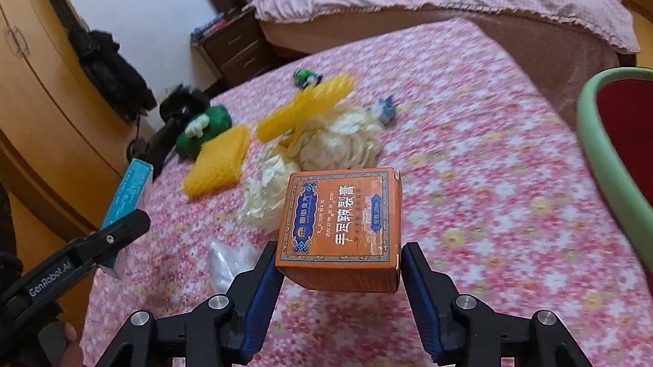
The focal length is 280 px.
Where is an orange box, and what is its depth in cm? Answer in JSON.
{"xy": [340, 226], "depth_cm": 10.6}
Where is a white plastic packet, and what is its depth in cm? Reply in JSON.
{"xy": [226, 261], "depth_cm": 17.0}
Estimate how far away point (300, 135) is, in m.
0.19
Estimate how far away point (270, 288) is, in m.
0.10
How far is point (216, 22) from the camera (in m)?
1.60
